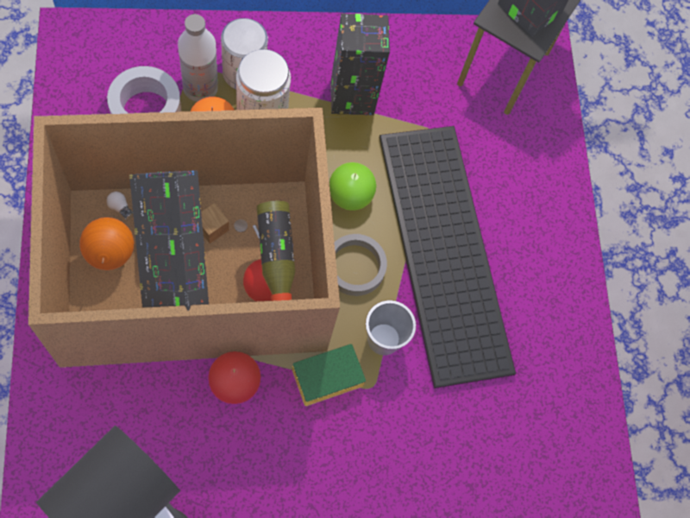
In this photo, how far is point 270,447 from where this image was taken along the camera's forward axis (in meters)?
1.422

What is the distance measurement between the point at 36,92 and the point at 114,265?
1.202 ft

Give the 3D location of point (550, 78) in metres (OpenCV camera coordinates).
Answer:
(0.362, -0.318, 1.696)

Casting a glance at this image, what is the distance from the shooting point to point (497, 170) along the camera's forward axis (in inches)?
63.81

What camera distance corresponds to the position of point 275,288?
1.396 metres

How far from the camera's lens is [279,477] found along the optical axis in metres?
1.408

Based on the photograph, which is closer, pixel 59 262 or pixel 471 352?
pixel 59 262

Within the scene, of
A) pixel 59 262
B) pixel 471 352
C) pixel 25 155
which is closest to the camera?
pixel 59 262

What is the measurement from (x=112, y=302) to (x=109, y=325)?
0.215 meters

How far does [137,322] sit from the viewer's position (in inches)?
49.61

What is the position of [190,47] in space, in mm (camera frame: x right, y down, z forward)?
(-237, -323, 1478)

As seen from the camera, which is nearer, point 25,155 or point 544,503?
point 544,503

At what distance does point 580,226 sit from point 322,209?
0.503m

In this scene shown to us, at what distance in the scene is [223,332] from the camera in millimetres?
1339

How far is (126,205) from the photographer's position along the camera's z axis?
4.952 ft

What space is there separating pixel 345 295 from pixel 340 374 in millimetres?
140

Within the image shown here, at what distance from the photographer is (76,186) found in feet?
4.975
